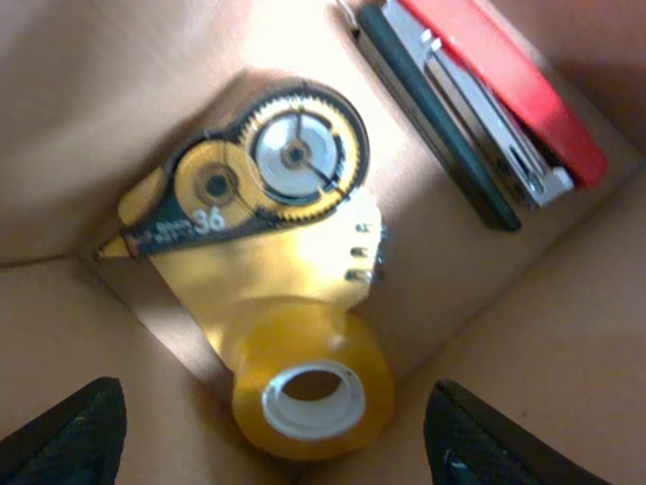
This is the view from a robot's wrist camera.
how wide would u say the yellowish tape roll is
Roughly is fine. Answer: 0.05 m.
